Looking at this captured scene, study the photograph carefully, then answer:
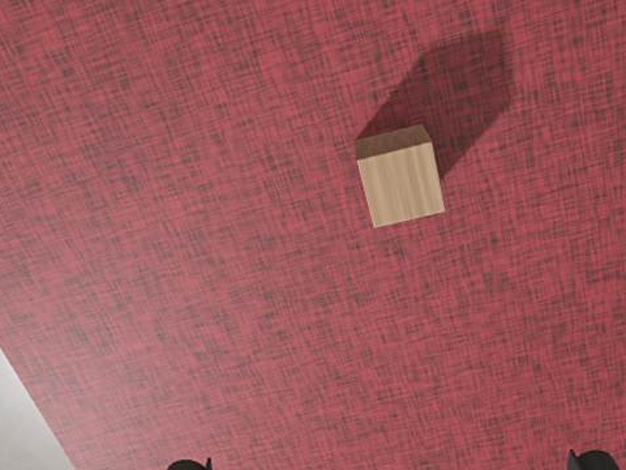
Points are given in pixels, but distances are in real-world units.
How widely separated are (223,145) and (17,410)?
1328 millimetres

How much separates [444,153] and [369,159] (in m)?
0.06

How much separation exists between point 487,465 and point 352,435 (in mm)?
92

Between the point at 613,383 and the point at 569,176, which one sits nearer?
the point at 569,176

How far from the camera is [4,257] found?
1.140ft

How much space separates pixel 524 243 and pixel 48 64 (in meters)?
0.26

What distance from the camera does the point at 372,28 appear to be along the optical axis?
0.964ft

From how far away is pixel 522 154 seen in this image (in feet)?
1.04

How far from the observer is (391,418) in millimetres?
385

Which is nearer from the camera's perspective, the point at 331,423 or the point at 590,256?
the point at 590,256

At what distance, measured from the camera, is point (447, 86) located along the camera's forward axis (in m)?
0.30

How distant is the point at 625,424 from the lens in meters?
0.38

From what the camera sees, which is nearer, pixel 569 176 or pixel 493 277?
pixel 569 176

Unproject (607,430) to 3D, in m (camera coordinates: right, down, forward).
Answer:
(0.188, 0.124, 0.385)

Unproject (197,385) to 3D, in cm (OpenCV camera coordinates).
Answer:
(-7.0, 9.2, 37.9)

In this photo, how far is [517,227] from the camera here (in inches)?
13.08

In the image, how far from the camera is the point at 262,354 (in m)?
0.37
